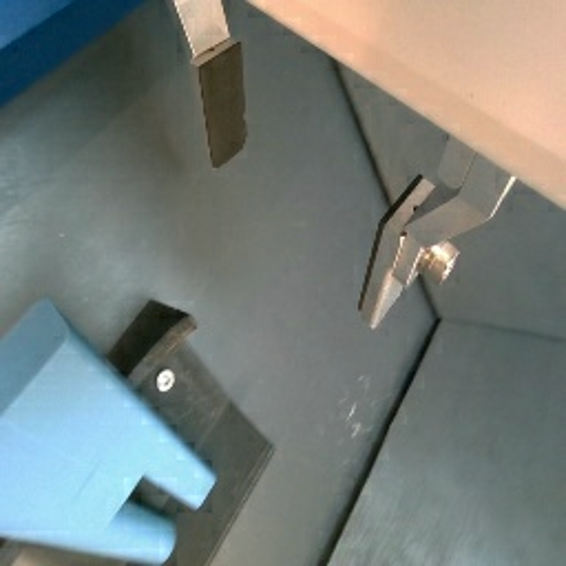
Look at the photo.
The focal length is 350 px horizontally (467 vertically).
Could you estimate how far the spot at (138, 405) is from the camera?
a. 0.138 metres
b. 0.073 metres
a

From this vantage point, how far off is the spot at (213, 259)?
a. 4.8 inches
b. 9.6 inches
b

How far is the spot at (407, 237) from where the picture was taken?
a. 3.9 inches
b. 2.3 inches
a

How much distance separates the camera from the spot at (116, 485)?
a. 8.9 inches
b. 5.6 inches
b

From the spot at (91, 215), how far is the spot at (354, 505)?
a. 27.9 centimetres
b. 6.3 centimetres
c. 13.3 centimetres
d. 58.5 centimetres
a

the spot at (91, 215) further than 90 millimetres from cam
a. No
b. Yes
b

